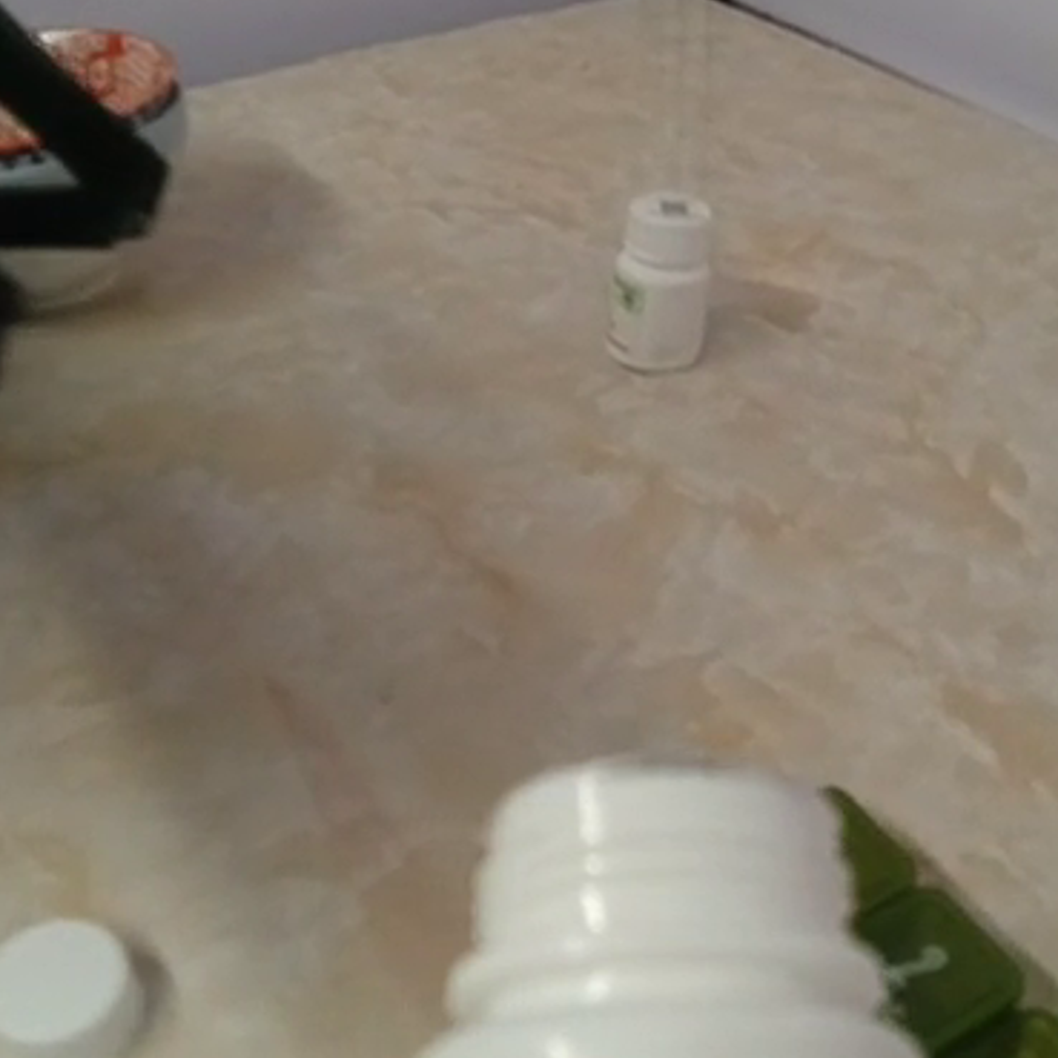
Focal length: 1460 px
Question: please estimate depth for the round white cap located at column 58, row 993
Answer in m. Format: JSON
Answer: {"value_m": 0.247}

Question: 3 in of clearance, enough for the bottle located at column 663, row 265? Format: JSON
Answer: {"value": true}

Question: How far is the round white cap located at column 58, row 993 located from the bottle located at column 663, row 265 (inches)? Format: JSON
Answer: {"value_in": 10.5}

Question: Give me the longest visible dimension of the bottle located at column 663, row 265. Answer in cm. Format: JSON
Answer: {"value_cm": 5.4}

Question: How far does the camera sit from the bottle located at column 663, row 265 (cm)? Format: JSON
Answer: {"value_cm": 43.4}

